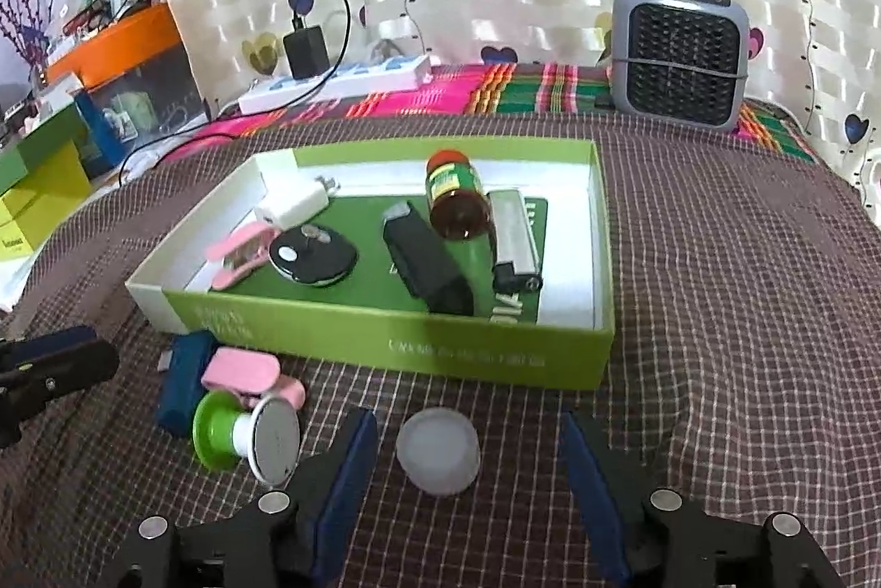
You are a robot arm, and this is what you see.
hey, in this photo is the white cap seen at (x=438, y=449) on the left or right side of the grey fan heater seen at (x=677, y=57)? left
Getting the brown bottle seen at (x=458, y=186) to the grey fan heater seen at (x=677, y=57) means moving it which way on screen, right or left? right
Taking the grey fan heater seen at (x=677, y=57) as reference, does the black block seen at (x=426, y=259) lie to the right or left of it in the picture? left
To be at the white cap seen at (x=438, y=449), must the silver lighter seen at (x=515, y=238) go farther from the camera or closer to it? closer
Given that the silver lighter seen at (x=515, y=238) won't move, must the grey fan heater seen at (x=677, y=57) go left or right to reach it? left
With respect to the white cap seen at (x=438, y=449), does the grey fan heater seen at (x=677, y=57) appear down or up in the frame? up
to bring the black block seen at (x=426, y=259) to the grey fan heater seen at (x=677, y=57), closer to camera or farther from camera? farther
